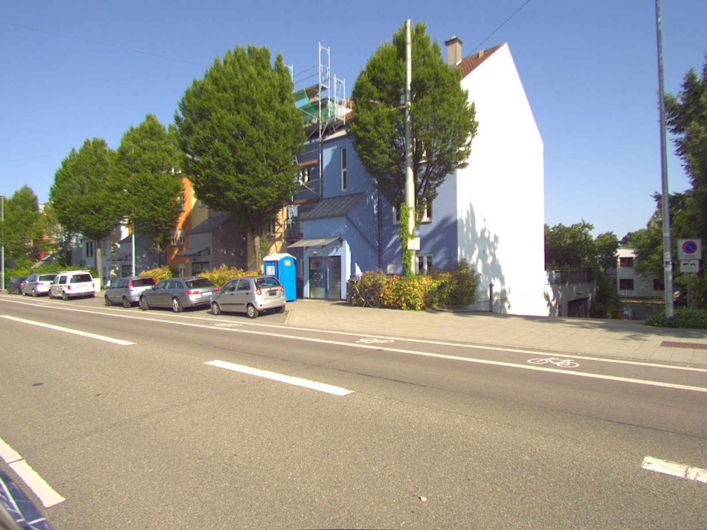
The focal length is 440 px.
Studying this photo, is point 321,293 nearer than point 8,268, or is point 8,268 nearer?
point 321,293

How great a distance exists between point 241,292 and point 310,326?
401cm

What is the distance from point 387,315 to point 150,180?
21.2 meters

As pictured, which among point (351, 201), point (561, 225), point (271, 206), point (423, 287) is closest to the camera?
point (423, 287)

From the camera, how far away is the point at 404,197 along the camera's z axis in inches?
703

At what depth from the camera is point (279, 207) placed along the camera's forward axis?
2718cm

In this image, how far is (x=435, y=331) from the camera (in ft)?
39.5

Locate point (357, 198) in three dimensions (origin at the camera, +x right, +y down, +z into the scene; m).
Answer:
(0.21, -3.09, 21.16)

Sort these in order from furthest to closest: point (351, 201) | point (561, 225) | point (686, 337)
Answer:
point (561, 225) > point (351, 201) > point (686, 337)

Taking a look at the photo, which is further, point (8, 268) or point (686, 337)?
point (8, 268)

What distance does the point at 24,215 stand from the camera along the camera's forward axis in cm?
4846

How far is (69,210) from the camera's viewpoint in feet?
120

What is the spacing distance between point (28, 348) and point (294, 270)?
1290 centimetres

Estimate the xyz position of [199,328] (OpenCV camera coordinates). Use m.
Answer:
(-4.50, 1.80, 12.83)

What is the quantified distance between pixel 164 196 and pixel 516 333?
25.9 meters

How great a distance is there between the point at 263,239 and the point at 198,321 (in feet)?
42.6

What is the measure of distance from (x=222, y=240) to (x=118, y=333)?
17.5 metres

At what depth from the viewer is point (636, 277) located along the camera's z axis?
61.6 metres

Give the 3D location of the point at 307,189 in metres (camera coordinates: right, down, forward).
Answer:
(-2.60, -4.22, 25.16)

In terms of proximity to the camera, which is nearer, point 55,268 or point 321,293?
point 321,293

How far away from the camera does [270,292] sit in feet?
53.3

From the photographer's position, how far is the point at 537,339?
1002 cm

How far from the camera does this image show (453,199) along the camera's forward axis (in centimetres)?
1935
